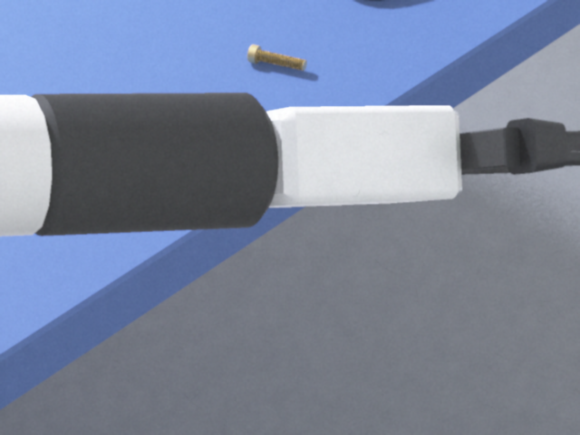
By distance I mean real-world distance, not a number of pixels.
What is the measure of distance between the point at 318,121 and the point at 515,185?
1631mm

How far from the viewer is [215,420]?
1.93 m

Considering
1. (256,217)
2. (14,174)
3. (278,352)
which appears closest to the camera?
(14,174)

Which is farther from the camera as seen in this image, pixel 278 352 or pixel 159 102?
pixel 278 352

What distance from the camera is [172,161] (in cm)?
56.2

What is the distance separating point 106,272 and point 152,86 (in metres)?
0.14

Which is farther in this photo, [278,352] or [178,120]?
[278,352]

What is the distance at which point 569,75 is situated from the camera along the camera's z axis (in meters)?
2.35

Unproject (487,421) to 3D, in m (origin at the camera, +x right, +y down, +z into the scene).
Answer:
(0.201, 0.208, 1.912)

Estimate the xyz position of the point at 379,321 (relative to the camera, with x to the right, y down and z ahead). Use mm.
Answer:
(96, 112, 2028)

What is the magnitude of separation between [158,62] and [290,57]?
68 millimetres

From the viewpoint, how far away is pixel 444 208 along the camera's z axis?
2.16 metres

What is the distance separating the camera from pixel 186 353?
2000 mm

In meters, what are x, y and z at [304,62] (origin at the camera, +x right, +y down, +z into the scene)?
(0.007, -0.077, 0.932)

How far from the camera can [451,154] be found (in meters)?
0.60

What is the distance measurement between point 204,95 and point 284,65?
35.8 centimetres

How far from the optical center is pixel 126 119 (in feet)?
1.84

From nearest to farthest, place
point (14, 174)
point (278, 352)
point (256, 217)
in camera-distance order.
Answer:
point (14, 174), point (256, 217), point (278, 352)

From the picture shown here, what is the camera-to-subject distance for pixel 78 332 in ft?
2.70

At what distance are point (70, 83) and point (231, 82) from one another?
0.08 meters

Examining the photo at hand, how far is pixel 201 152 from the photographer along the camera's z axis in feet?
1.86

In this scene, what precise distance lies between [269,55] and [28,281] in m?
0.19
